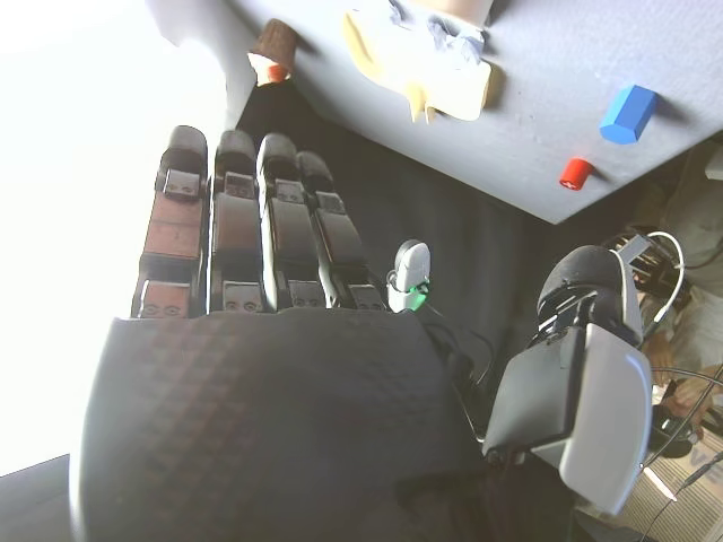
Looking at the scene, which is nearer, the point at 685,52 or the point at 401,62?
the point at 685,52

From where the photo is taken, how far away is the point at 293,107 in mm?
737

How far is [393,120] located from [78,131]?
0.470m

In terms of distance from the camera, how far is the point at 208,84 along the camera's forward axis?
524 mm

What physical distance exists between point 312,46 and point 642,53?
419 mm

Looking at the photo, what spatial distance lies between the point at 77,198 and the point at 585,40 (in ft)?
1.930

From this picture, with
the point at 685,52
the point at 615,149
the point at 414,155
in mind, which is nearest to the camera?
the point at 685,52

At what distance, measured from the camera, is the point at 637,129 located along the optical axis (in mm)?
287

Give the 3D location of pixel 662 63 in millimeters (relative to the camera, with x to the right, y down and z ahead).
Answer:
(225, -171, 253)

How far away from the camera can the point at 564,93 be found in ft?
1.129

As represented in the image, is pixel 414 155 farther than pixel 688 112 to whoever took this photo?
Yes

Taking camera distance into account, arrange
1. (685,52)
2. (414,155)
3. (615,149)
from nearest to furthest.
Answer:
1. (685,52)
2. (615,149)
3. (414,155)

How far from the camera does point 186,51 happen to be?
1.555 ft

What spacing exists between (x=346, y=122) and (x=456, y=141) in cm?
28.8

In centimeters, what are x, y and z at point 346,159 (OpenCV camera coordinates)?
(-4.0, -30.8, 84.4)

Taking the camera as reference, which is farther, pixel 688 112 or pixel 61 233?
pixel 61 233

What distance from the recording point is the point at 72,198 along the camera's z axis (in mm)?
453

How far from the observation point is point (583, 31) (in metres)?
0.263

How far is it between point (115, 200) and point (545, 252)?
38.04 inches

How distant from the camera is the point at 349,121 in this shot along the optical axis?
75.5 centimetres

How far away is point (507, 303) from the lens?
939 millimetres

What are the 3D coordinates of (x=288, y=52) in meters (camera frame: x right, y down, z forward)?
(-0.105, -0.334, 0.493)

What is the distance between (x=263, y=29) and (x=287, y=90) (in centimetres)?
22.0
